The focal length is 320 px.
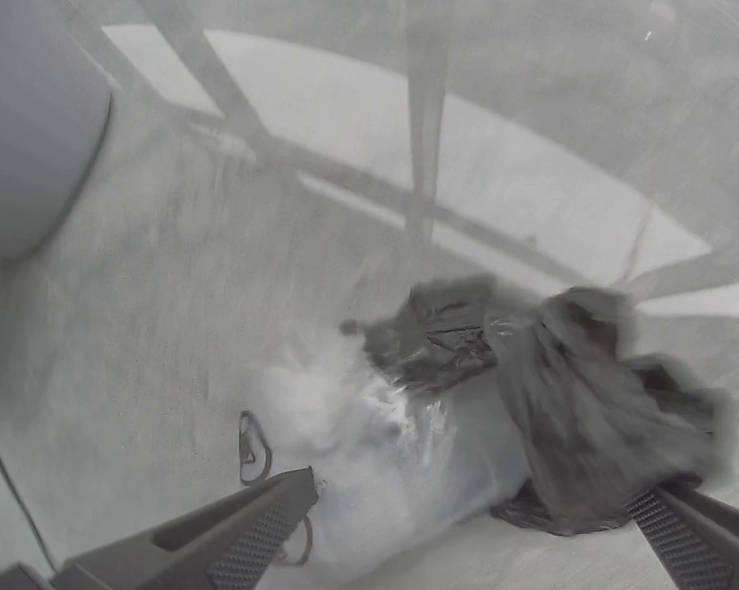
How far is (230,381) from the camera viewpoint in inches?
6.77

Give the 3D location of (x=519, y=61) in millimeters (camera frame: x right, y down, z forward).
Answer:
(95, -169, 184)

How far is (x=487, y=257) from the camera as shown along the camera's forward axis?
0.17 metres

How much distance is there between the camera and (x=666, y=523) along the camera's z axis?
46 millimetres

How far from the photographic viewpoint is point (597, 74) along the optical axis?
0.17 meters

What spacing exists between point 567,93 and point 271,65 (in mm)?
209

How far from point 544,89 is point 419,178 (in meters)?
0.12

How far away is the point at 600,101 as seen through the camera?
170mm

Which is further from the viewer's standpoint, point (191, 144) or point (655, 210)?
point (191, 144)

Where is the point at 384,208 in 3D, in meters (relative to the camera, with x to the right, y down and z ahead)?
(0.007, -0.047, 0.176)

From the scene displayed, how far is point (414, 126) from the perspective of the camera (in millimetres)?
185

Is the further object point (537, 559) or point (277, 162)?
point (277, 162)

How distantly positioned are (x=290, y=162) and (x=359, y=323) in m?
0.10

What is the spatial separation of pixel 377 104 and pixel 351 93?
20mm

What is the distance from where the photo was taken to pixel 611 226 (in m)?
0.16

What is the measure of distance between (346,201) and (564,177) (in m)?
0.13

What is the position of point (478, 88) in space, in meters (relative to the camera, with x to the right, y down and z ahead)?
(0.065, -0.138, 0.185)

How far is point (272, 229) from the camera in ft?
0.60

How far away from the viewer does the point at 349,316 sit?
16.8 cm

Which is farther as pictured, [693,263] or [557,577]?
[693,263]

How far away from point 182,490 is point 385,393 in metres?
0.14
